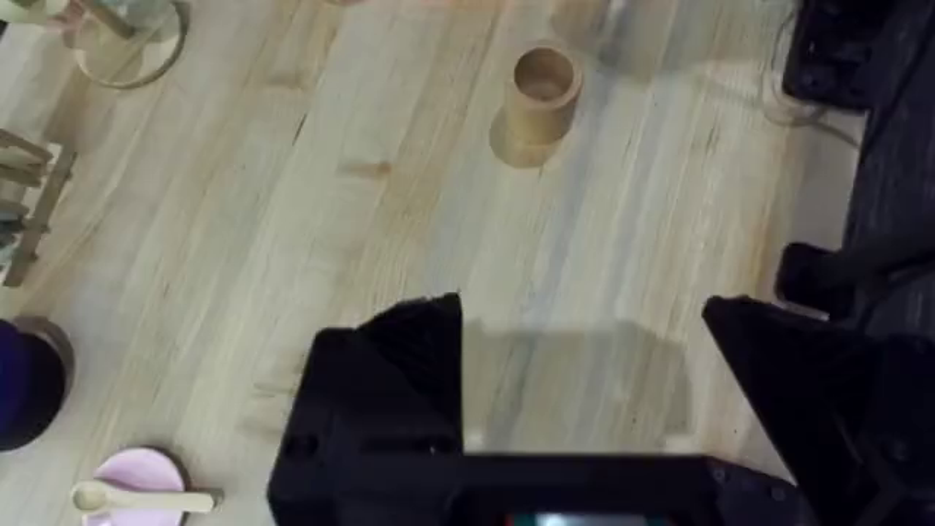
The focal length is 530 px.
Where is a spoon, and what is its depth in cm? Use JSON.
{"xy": [98, 497], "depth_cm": 39.1}
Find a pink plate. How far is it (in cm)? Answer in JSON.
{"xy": [138, 468], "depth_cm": 40.0}
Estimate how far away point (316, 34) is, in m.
0.481
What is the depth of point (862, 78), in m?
0.426
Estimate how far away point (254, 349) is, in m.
0.424
